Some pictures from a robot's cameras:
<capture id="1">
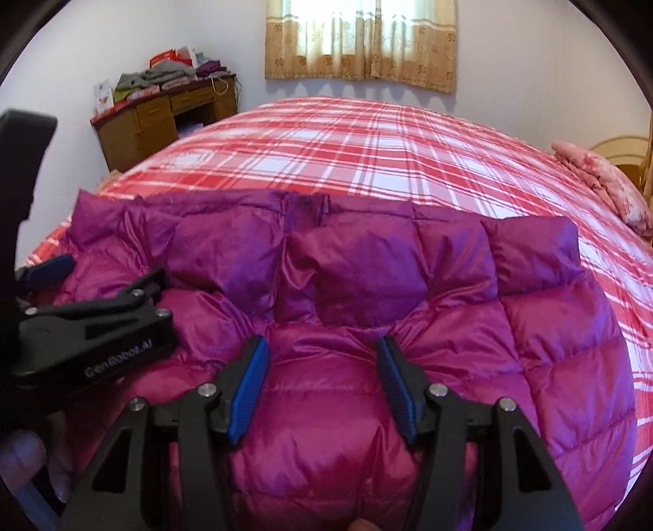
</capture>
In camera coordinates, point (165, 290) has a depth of 13.1cm.
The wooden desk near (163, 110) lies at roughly 112.6cm from the camera.
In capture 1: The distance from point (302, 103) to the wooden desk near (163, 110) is 107.4cm.
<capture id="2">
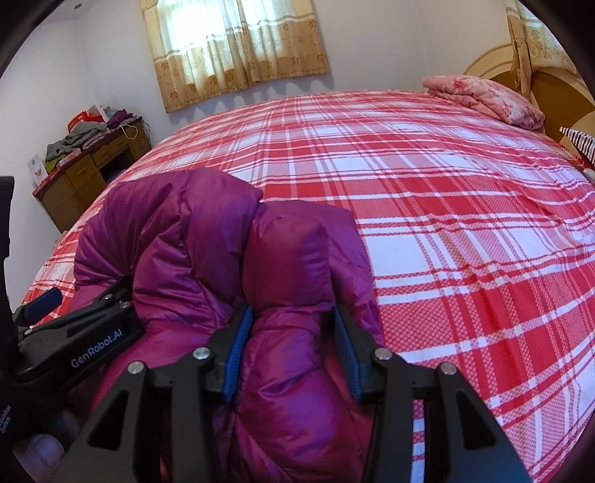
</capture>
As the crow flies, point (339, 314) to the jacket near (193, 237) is 8.2cm.
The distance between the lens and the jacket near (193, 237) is 11.0cm.
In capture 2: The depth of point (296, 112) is 60.3cm.
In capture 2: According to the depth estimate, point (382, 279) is 15.3cm from the camera.
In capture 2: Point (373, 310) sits 11.3cm from the camera.
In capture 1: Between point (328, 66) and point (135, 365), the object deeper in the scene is point (328, 66).
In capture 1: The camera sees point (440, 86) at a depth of 128.5cm.
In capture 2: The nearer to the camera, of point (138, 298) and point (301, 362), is point (301, 362).
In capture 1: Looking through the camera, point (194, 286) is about 12.4cm away.
